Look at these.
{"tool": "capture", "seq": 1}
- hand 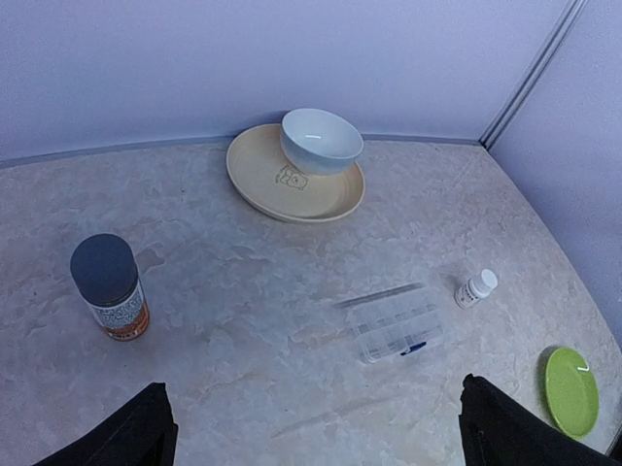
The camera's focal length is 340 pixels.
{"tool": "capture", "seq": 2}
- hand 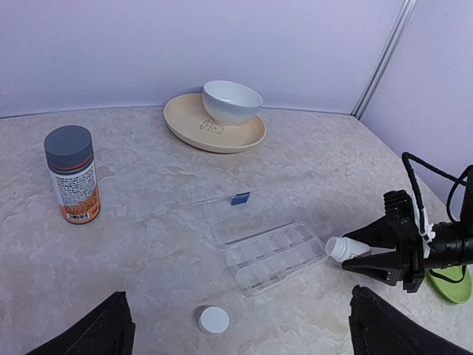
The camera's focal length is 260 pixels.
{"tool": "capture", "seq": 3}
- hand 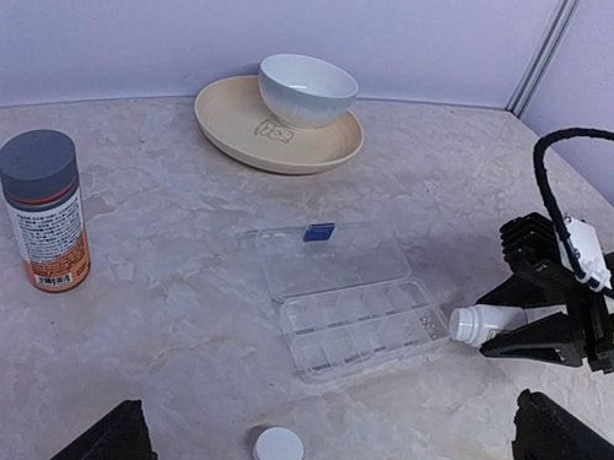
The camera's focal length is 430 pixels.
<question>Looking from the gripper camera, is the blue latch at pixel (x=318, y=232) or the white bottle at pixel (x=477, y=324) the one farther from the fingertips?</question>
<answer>blue latch</answer>
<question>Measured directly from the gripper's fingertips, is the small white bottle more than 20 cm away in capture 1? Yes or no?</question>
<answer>yes</answer>
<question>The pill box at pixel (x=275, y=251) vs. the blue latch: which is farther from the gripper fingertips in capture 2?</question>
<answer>blue latch</answer>
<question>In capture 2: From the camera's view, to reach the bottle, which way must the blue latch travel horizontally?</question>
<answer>right</answer>
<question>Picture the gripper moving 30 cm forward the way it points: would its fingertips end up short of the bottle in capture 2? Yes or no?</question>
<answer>no</answer>
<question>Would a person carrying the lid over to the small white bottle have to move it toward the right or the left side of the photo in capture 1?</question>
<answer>right</answer>
